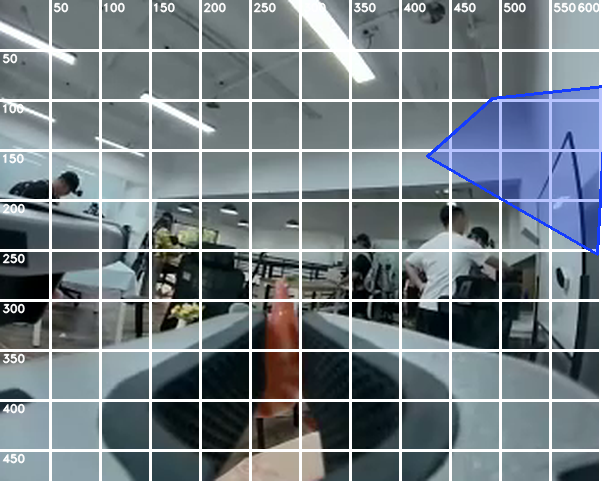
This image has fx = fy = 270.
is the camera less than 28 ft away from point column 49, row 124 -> yes
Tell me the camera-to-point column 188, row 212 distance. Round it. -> approx. 20 ft
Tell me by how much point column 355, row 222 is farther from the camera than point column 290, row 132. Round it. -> approx. 5 ft
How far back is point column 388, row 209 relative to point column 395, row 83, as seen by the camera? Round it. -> approx. 9 ft
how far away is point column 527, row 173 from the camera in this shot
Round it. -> approx. 8 ft
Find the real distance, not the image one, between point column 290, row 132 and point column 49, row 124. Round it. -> approx. 18 ft
